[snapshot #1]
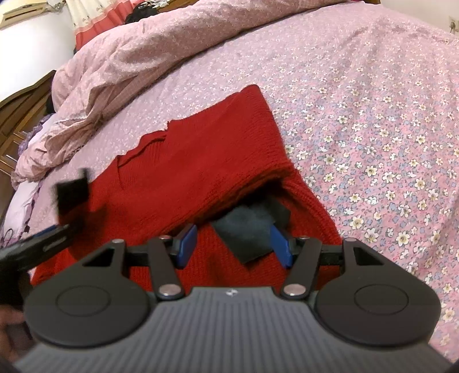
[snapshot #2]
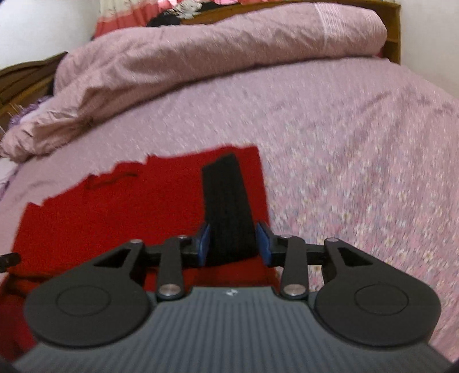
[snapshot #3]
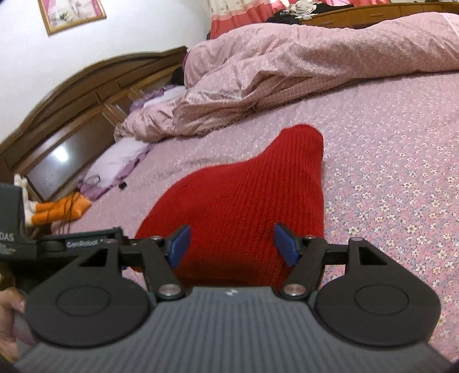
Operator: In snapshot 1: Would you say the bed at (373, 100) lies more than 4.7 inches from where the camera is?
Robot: Yep.
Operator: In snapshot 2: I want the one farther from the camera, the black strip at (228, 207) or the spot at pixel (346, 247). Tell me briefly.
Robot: The black strip at (228, 207).
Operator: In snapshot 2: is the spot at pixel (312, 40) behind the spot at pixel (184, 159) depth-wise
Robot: Yep.
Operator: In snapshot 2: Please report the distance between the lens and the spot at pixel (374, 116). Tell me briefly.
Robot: It's 10.6 inches away.
